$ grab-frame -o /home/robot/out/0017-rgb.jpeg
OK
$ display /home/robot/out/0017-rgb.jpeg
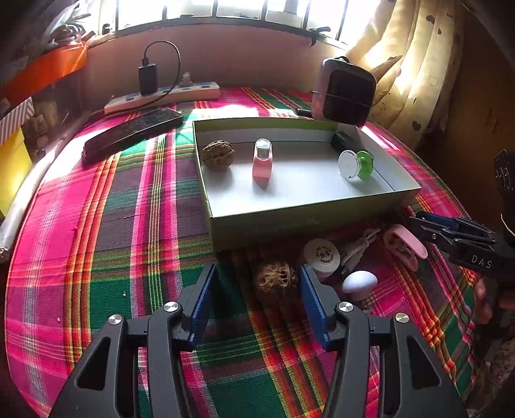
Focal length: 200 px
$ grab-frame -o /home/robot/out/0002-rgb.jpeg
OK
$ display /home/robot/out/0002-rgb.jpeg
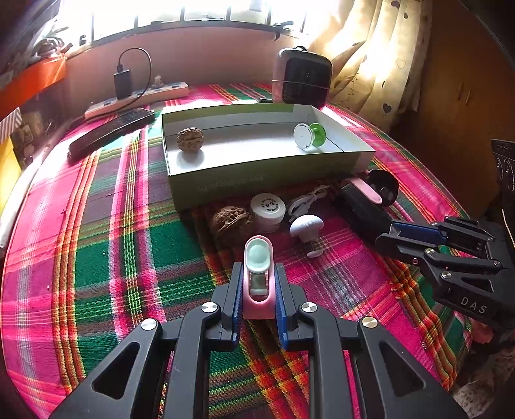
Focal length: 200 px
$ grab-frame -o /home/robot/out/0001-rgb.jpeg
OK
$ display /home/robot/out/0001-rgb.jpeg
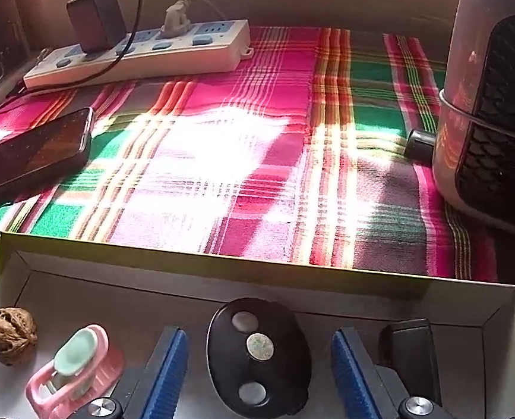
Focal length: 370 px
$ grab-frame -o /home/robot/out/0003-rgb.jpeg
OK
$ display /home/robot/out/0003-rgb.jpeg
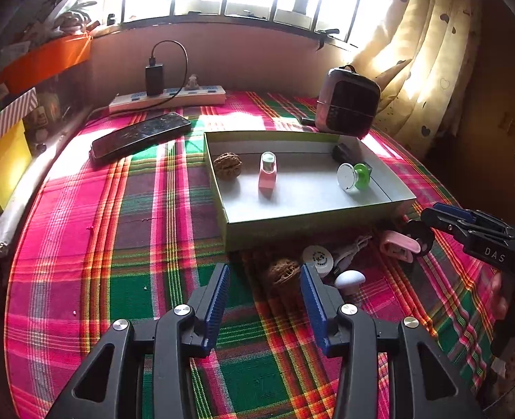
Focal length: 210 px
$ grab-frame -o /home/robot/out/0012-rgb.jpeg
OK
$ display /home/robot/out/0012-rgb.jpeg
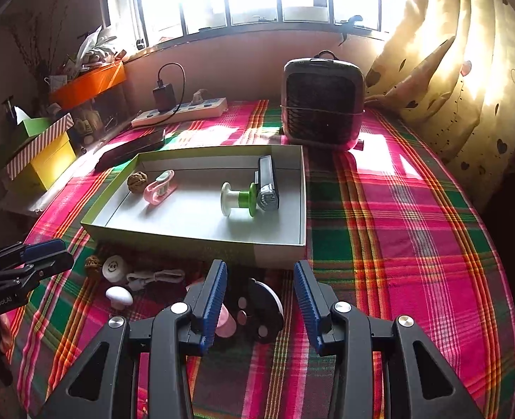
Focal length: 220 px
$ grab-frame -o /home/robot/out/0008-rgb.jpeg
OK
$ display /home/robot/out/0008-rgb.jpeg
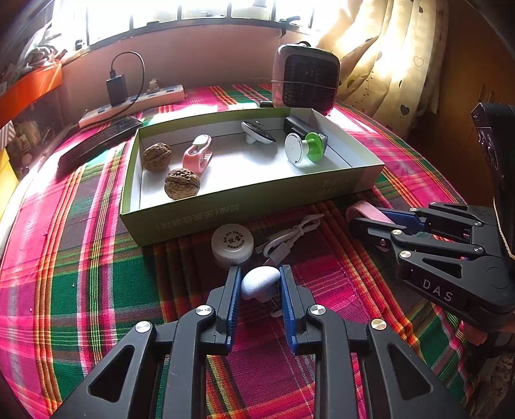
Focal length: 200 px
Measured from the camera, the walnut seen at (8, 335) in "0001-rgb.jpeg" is 13 cm away.
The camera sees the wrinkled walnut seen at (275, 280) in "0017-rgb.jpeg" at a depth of 11 cm.
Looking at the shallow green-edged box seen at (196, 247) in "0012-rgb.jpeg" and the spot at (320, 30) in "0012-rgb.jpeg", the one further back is the spot at (320, 30) in "0012-rgb.jpeg".
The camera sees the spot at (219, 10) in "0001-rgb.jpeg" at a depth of 42 cm.
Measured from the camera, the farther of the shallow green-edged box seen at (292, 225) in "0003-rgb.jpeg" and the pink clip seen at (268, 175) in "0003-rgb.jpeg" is the pink clip.
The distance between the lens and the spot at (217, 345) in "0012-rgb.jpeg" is 14 cm.
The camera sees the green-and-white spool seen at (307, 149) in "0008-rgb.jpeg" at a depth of 20 cm.
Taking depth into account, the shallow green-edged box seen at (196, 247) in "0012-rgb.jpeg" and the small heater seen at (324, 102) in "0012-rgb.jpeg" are 23 cm apart.
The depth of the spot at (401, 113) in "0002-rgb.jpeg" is 72 cm.
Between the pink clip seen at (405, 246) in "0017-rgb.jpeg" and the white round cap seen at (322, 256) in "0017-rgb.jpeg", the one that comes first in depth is the white round cap.
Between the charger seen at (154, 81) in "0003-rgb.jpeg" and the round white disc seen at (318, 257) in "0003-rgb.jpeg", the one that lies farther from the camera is the charger.
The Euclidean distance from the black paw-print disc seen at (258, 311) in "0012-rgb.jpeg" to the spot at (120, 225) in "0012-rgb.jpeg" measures 20 cm.
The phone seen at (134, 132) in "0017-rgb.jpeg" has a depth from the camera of 22 cm.
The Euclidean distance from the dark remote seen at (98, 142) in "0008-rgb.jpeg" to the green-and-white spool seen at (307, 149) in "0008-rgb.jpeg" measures 30 cm.
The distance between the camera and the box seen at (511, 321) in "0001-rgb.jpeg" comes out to 11 cm.
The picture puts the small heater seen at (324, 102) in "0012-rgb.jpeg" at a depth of 25 cm.
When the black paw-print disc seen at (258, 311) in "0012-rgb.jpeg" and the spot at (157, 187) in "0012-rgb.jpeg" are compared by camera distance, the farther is the spot at (157, 187) in "0012-rgb.jpeg".
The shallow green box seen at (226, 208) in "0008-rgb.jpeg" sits 14 cm from the camera.
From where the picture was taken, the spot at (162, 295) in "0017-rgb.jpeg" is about 11 cm away.
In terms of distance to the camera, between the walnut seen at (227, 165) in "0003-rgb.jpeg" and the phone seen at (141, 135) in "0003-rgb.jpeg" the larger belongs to the phone.
